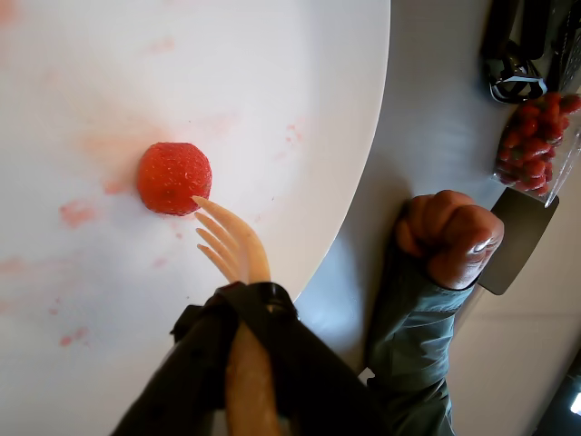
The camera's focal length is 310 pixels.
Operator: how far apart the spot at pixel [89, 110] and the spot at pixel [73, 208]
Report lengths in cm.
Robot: 4.9
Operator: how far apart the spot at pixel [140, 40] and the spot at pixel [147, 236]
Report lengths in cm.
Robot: 10.0
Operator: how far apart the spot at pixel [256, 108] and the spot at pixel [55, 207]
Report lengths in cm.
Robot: 12.5
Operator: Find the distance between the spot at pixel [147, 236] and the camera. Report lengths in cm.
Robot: 18.5
